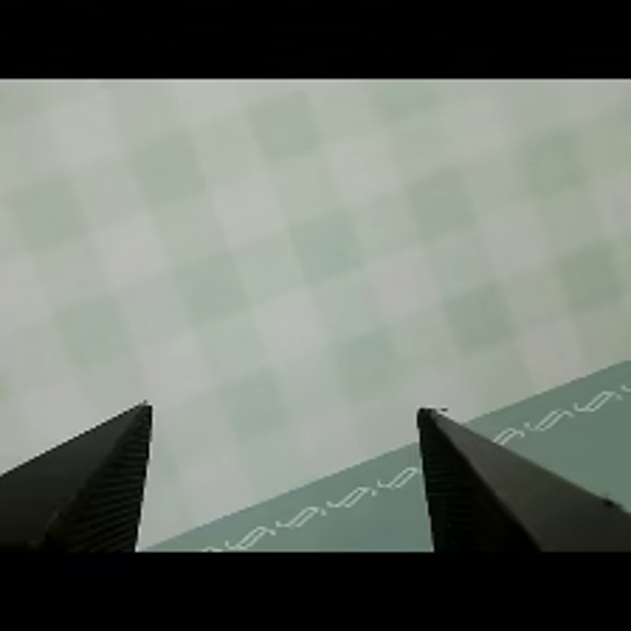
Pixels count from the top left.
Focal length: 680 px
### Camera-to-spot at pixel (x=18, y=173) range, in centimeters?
The camera is 41.6 cm from the spot at pixel (x=18, y=173).

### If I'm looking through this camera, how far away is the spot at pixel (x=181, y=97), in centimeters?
Somewhere near 42.2 cm.

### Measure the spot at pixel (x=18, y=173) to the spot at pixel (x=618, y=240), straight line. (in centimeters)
Somewhere around 38.7 cm.

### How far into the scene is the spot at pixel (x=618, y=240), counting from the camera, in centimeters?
Looks like 44.7 cm.

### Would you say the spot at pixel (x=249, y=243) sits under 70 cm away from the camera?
yep

